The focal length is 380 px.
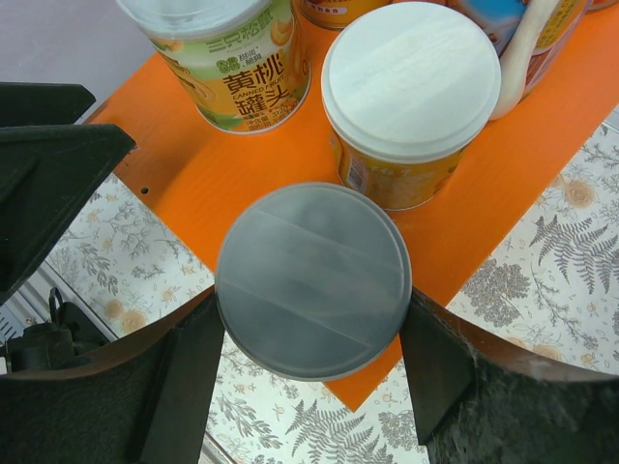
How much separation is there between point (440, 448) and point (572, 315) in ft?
1.694

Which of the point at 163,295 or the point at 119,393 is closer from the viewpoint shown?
the point at 119,393

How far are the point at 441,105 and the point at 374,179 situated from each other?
4.1 cm

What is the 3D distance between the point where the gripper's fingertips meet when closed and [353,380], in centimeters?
6.7

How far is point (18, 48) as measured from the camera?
0.506 metres

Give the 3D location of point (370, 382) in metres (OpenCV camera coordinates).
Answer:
(0.028, 0.071, 0.184)

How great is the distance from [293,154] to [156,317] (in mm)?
447

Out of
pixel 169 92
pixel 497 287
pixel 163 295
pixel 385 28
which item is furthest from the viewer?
pixel 163 295

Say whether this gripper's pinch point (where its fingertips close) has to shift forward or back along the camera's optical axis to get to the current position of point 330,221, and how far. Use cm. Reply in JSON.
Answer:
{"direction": "back", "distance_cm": 2.0}

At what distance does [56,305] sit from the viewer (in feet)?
1.904

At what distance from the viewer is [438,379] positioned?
8.9 centimetres

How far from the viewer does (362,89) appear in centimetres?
13.8

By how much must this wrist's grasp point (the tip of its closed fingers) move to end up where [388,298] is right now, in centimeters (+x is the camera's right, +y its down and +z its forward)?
(2.5, 0.1, -2.9)

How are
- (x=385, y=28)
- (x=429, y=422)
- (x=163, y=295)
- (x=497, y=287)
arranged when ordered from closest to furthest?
(x=429, y=422), (x=385, y=28), (x=497, y=287), (x=163, y=295)

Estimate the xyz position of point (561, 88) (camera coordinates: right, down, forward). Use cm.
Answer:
(13.7, -8.2, 20.7)

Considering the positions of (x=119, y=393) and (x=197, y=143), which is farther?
(x=197, y=143)

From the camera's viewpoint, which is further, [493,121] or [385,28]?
[493,121]

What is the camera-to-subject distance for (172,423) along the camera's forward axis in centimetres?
8.4

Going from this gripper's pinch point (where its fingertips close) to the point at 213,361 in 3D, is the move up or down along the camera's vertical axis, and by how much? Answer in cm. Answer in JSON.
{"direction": "down", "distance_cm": 2.0}

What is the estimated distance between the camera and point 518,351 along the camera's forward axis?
78 mm

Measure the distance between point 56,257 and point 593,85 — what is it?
708mm

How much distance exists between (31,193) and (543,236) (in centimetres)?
57.2

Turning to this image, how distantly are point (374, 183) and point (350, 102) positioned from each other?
0.134 feet

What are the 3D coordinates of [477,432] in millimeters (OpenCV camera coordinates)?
(30, 36, 69)

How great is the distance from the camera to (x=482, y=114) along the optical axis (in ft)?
0.433

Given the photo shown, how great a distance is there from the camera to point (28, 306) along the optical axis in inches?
23.43

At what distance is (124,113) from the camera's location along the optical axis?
23.8cm
